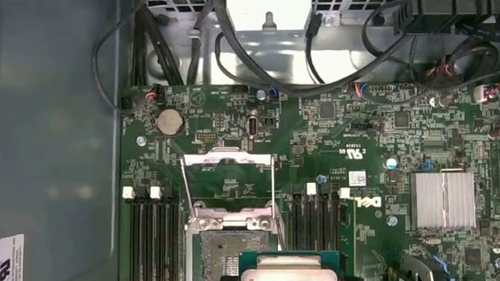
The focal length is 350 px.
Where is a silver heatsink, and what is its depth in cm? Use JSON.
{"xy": [442, 195], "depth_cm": 25.9}
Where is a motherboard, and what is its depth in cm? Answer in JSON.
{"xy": [383, 182], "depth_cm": 27.2}
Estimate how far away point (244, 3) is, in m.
0.198
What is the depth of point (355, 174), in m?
0.272
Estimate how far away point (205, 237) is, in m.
0.267
